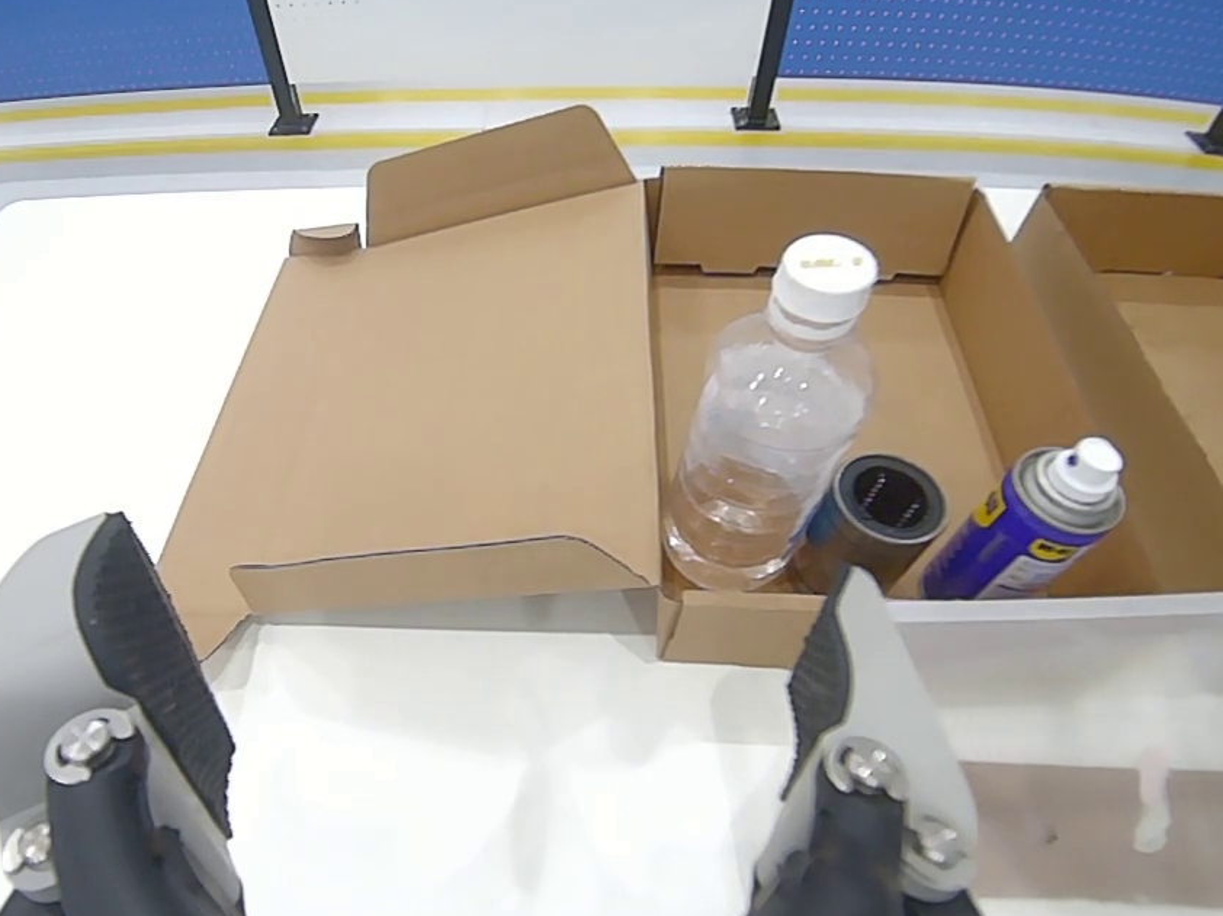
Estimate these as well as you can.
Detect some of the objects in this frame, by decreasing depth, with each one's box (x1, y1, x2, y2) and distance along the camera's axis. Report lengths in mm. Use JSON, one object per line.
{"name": "open cardboard box", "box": [161, 107, 1076, 665], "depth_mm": 388}
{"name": "black cylindrical can", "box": [793, 454, 947, 594], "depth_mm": 325}
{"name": "blue spray can", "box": [921, 437, 1126, 600], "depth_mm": 271}
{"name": "clear plastic bottle", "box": [664, 235, 877, 589], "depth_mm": 255}

